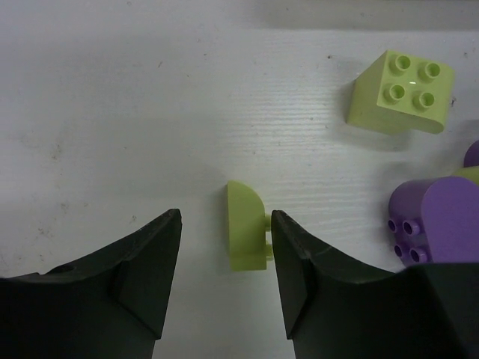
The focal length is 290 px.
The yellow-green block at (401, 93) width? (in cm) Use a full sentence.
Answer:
In reality, the yellow-green block at (401, 93) is 5.3 cm wide.
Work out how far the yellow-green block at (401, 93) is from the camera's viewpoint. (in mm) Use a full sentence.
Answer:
The distance from the camera to the yellow-green block at (401, 93) is 150 mm.
